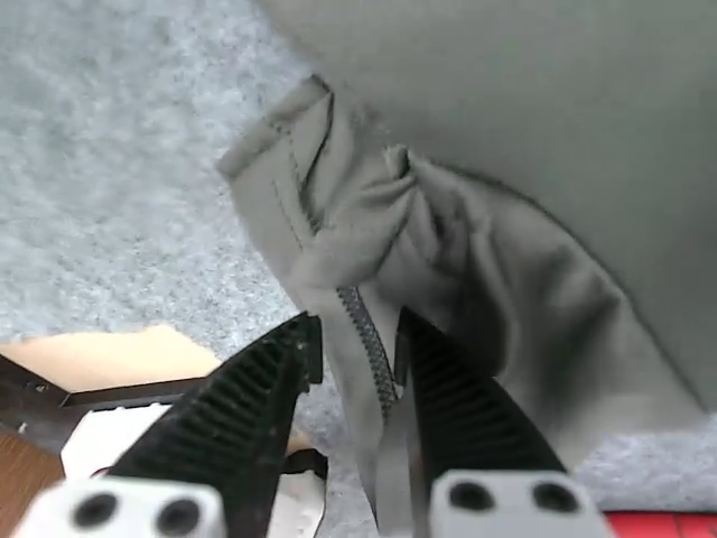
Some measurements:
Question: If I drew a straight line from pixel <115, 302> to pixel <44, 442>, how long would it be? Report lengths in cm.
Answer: Close to 9.5 centimeters.

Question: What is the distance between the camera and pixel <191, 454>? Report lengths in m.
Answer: Approximately 0.086 meters.

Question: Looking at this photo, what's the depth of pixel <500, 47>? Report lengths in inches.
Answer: It's about 4.1 inches away.

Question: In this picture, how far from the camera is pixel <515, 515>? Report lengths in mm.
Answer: 73 millimeters, roughly.

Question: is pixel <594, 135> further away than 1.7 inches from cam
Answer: yes

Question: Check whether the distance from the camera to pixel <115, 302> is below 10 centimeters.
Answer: no

